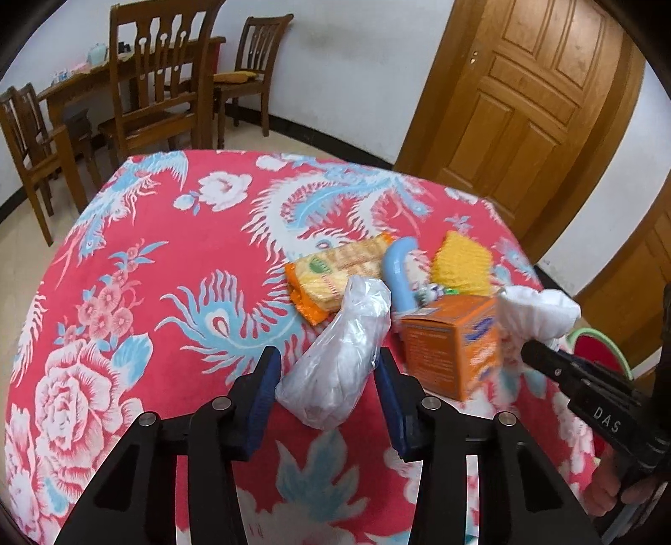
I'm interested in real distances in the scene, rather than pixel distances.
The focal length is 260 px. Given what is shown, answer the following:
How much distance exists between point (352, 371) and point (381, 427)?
0.203 ft

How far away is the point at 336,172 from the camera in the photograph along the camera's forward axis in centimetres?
31.0

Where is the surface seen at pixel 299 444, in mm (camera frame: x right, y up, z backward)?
(-19, -93, -118)

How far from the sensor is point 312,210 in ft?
0.810

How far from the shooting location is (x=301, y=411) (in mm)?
103

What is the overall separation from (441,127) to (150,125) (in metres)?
1.453

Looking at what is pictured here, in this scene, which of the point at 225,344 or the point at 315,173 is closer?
the point at 225,344

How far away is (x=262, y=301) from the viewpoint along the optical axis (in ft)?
0.562

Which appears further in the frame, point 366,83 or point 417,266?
point 366,83

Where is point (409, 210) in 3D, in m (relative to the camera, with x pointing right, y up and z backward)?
(0.087, 0.073, -0.291)

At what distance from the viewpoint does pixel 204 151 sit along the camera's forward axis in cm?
28.9

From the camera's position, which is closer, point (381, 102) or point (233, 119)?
point (381, 102)

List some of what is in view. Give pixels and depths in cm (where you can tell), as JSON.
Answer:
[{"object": "blue curved tube", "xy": [398, 272], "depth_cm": 17.0}, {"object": "red flowered tablecloth", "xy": [167, 293], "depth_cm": 15.6}, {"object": "yellow foam net", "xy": [462, 261]}, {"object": "wooden door", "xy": [533, 103]}, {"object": "crumpled clear plastic bag", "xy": [339, 356]}, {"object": "orange box", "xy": [453, 339], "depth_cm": 11.7}]

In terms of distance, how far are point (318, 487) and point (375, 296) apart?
10.7cm

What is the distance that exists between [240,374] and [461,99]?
1.591m

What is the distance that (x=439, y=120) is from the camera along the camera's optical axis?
1.210 meters

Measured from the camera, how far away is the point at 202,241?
0.633ft

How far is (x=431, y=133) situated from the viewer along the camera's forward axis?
1.251 m
